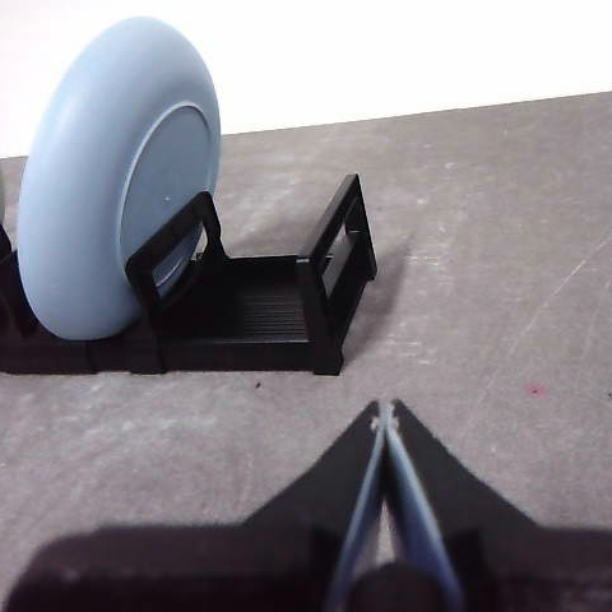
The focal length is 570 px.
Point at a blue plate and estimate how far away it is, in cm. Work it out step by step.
Pixel: (125, 149)
Edge pixels: (33, 309), (190, 46)
Apparent span = √((190 − 33)² + (309 − 46)²) = 306 px
Real span ≈ 17.1 cm
Depth = focal length × real span ÷ apparent span = 570 × 17.1 ÷ 306 = 31.9 cm
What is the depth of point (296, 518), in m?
0.080
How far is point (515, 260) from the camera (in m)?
0.412
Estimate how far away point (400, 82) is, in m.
0.745
